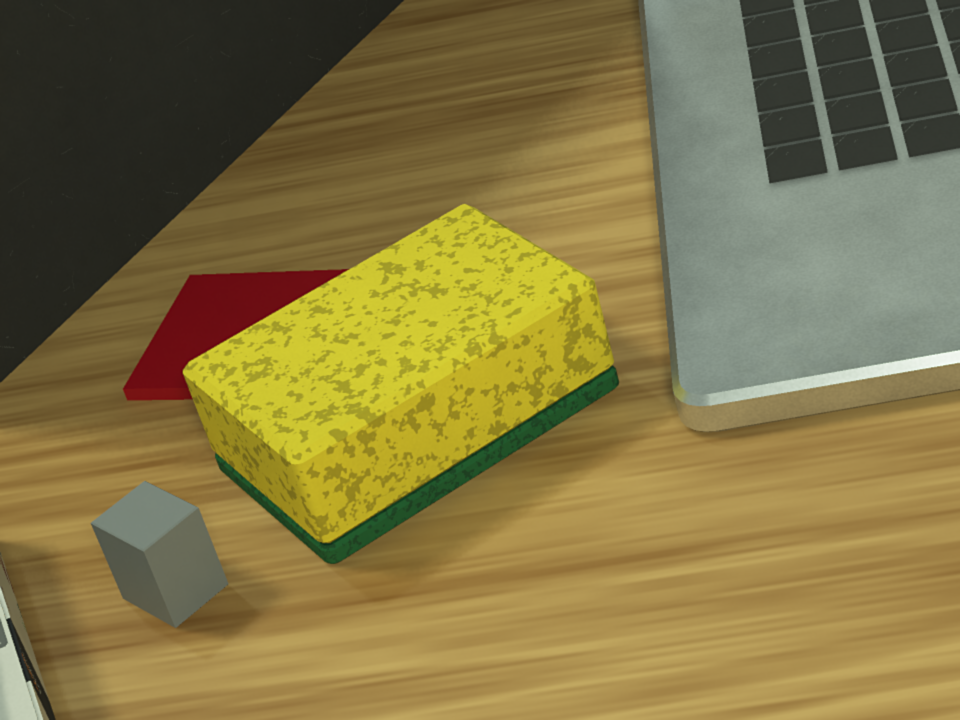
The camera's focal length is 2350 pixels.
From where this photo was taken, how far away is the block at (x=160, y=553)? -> roughly 55.5cm
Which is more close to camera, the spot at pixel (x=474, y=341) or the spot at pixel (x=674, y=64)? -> the spot at pixel (x=474, y=341)
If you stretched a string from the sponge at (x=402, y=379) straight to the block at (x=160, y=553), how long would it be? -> roughly 7.1cm
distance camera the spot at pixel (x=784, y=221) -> roughly 62.3cm
